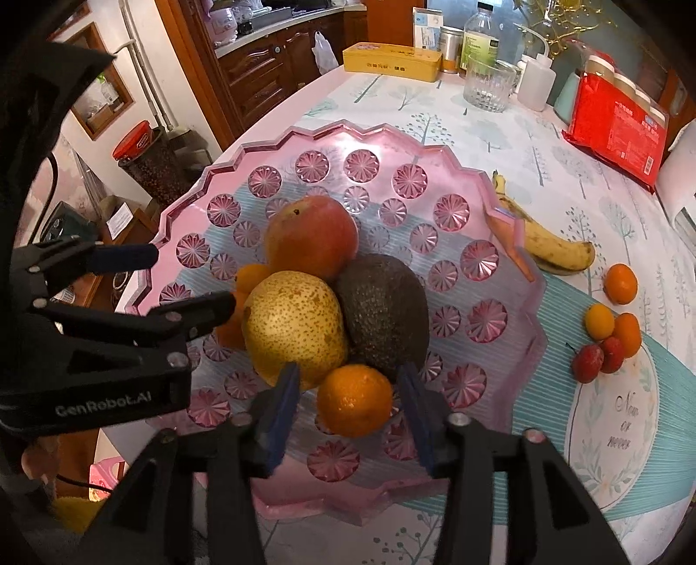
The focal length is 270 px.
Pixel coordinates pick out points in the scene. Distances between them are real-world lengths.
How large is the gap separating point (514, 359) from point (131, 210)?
135.4cm

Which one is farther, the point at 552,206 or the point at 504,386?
the point at 552,206

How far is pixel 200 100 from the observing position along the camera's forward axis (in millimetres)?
734

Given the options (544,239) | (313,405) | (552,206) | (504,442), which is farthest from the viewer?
(552,206)

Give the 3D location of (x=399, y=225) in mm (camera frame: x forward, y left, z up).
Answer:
(207, -40, 59)

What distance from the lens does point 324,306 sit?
5.44 inches

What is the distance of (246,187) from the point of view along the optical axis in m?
0.204

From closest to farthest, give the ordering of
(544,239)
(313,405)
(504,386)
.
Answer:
(504,386), (313,405), (544,239)

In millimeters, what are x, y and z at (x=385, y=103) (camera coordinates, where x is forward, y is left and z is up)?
(320, -55, 297)

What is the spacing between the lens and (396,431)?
13.6 cm

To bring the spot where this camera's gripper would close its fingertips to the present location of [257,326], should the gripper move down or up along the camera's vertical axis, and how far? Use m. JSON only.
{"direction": "up", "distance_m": 0.023}

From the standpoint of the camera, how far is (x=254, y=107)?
102.5cm

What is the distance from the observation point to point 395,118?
11.84 inches

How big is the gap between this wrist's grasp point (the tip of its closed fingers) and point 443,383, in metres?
0.061

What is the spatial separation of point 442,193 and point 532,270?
91 millimetres

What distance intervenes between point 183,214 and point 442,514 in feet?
1.027

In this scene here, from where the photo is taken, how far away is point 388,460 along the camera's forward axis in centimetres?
12.1

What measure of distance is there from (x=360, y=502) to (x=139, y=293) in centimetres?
19.6

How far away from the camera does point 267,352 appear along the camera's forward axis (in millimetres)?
128

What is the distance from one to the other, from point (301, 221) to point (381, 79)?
41.2cm

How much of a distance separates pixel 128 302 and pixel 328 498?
7.10 inches

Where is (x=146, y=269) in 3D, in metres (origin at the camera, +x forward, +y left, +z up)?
(0.159, 0.154, 0.022)

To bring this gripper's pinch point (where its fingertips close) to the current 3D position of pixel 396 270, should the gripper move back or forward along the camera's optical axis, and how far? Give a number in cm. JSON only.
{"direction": "forward", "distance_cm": 2.8}

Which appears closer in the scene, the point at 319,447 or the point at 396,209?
the point at 319,447

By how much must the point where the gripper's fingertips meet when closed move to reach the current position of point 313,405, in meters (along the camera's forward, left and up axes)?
(0.035, 0.024, -0.033)

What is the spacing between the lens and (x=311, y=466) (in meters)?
0.123

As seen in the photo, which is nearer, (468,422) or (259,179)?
(468,422)
